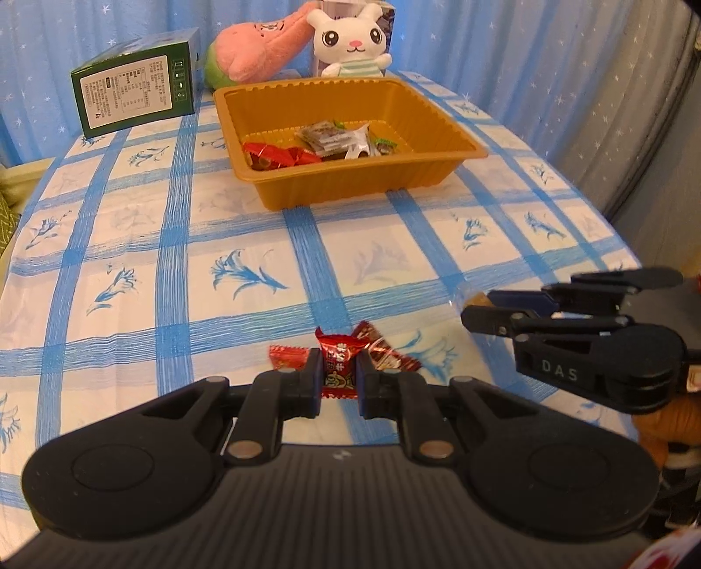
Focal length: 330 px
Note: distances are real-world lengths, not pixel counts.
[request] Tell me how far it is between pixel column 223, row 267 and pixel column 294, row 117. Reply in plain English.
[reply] roughly 0.252 meters
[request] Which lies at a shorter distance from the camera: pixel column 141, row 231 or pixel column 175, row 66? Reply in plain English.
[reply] The closer one is pixel column 141, row 231.
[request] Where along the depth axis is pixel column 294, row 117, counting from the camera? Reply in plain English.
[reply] Approximately 0.400 meters.
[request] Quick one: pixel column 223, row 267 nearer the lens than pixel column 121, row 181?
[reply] Yes
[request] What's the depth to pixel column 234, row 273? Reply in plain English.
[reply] The camera is 0.257 meters from pixel column 234, row 273.
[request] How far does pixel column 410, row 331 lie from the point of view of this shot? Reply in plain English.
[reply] I'd estimate 0.242 meters.
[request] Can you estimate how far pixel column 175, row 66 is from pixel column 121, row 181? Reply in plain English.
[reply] Around 0.207 meters.
